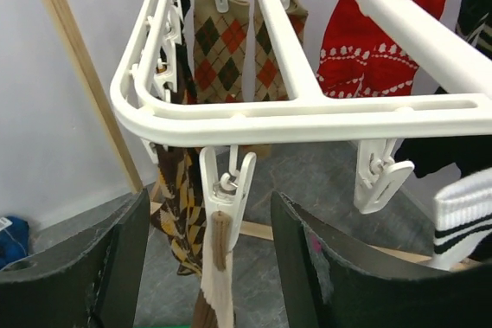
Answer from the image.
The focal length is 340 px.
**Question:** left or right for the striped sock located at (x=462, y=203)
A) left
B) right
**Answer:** B)

